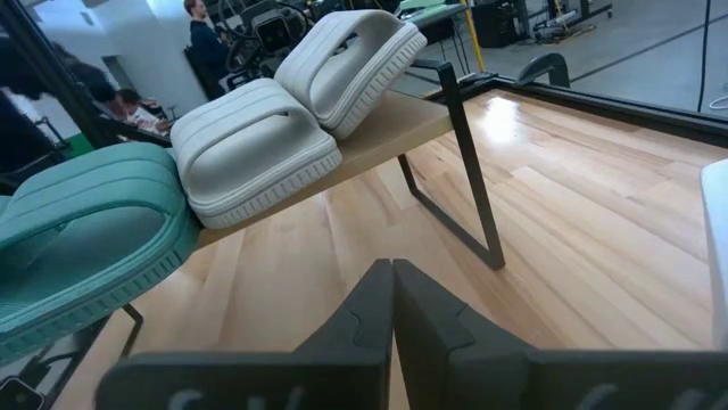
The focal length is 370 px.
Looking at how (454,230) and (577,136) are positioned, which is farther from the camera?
(577,136)

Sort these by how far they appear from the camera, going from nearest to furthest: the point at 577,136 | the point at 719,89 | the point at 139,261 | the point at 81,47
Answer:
the point at 139,261 < the point at 577,136 < the point at 719,89 < the point at 81,47

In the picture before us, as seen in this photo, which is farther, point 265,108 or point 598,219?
point 598,219

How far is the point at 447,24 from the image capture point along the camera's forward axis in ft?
3.192

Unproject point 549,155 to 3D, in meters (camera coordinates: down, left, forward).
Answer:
(-0.063, -0.230, 0.447)

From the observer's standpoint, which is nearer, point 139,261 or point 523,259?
point 139,261

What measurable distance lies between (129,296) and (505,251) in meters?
0.293

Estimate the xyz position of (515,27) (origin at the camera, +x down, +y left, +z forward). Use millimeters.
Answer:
(-2080, -1800, 4257)

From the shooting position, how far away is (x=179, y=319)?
446 mm

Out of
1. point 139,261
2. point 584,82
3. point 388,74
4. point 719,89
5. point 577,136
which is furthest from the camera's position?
point 584,82

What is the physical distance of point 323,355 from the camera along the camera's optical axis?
36 mm

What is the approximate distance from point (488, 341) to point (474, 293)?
26.4 cm

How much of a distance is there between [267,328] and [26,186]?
227 millimetres

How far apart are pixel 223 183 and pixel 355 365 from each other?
20.3 centimetres

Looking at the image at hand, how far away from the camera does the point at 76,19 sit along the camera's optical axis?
446.7 centimetres

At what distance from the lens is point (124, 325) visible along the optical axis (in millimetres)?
482

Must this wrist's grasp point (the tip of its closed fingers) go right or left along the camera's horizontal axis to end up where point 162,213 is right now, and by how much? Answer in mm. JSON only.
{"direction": "left", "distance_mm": 121}

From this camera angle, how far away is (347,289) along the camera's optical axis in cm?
37.6

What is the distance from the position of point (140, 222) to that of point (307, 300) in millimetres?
211

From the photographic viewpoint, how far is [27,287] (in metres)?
0.196

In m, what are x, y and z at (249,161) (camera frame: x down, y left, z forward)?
(-0.028, 0.068, 0.226)

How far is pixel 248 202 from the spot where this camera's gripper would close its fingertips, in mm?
117

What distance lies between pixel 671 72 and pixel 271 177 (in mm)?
3062

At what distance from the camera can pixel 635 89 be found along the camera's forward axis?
231.9cm

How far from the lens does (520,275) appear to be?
308mm

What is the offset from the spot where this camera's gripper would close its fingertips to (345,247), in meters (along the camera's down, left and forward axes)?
(0.030, 0.029, 0.334)

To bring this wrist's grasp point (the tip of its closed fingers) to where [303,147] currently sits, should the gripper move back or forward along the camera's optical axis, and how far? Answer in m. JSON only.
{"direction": "forward", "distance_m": 0.115}
